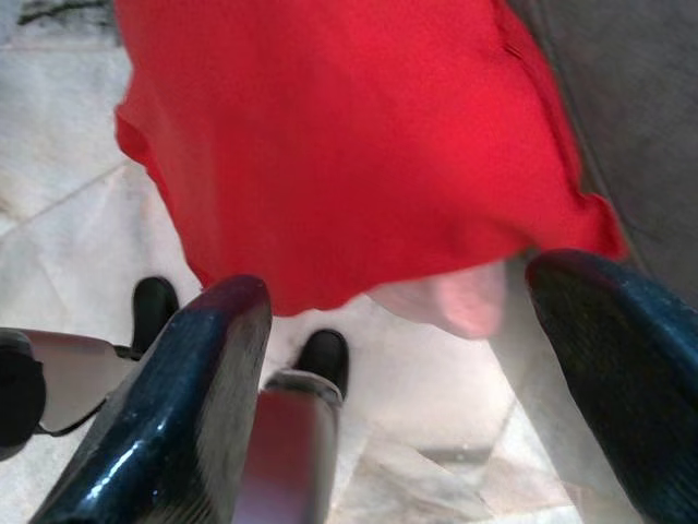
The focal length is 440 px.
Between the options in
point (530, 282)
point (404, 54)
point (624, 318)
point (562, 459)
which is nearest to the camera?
point (624, 318)

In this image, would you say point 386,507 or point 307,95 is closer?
point 307,95

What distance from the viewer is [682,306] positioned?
0.214ft

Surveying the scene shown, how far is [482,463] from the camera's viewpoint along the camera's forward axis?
2.125ft

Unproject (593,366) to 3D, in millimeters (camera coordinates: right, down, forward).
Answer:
(44, 20, 78)

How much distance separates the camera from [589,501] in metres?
0.639

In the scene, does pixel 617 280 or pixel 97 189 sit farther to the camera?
pixel 97 189

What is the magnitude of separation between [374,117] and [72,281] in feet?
2.248

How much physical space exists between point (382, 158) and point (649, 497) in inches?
6.33

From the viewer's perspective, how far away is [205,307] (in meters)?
0.073

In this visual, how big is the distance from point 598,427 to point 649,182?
6.74 inches

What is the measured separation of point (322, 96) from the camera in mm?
202

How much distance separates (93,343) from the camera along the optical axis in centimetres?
46.4

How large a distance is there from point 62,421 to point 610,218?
47.4 cm

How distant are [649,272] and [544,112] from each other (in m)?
0.097

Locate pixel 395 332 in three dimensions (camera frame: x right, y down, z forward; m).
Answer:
(0.071, 0.113, 0.650)

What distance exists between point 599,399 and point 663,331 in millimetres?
21

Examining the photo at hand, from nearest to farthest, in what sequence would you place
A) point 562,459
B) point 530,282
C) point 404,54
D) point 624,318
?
point 624,318 → point 530,282 → point 404,54 → point 562,459

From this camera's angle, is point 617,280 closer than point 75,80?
Yes

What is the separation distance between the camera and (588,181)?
0.701ft

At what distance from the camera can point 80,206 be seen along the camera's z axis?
69.4cm

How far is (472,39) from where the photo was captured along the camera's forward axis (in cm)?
19.9

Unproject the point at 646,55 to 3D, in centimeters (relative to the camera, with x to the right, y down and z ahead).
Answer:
(13.2, -8.9, 19.3)
